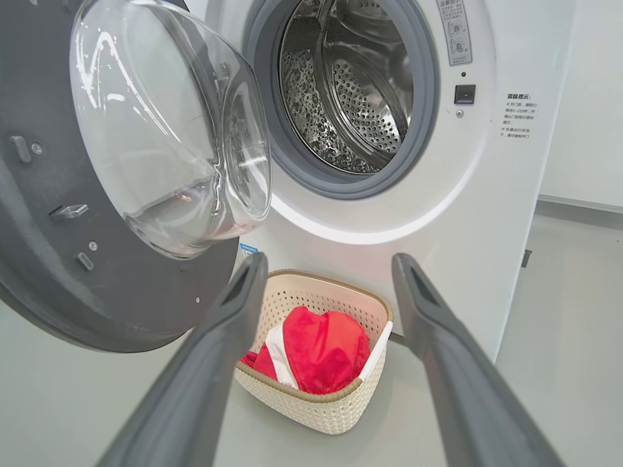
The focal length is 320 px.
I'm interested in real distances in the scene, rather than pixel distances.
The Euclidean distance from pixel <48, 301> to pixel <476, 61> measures 405mm.
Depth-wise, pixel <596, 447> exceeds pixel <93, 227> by 193mm.
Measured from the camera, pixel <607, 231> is 788mm away.
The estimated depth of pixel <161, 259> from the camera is 272mm.
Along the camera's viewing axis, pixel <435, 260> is 443mm out.
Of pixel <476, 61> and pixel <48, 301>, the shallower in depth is pixel <48, 301>.
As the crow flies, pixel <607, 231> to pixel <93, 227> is 1072mm.
